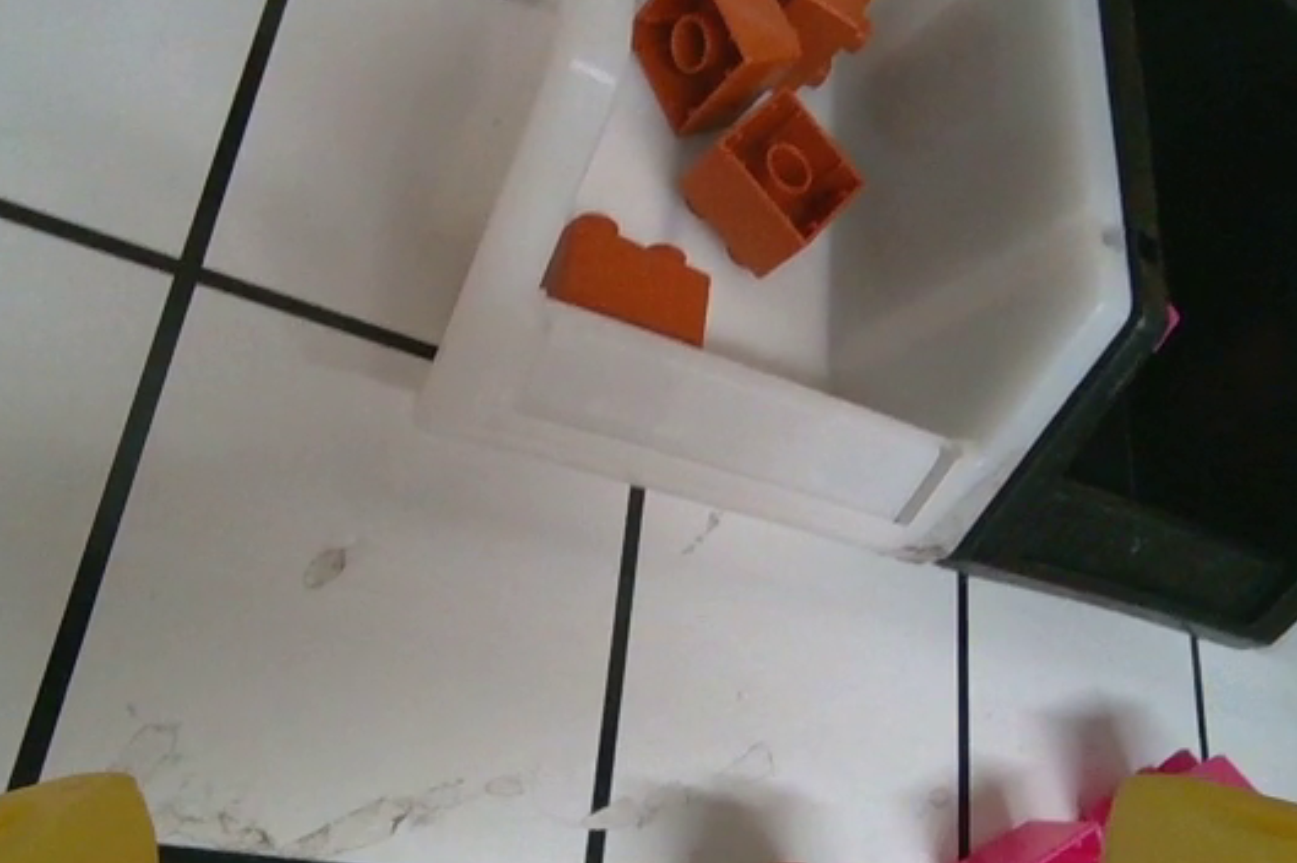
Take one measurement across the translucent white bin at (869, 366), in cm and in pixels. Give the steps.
True size: about 14.1 cm
Edge pixels: (459, 137), (1123, 236)
Size in pixels = sqrt((1123 - 459)^2 + (236 - 137)^2) = 671 px
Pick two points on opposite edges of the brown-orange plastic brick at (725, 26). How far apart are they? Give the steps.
True size: about 3.6 cm
Edge pixels: (644, 67), (775, 2)
Size in pixels = sqrt((775 - 644)^2 + (67 - 2)^2) = 146 px
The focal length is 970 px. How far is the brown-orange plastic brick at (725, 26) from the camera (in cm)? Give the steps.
Distance = focal length * true size / size in pixels = 970 * 3.6 / 146 = 23.9 cm
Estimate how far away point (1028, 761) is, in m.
0.250
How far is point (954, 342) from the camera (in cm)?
20.7
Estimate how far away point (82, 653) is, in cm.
15.6
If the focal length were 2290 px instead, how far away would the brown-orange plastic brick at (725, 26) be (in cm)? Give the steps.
Distance = focal length * true size / size in pixels = 2290 * 3.6 / 146 = 56.5 cm
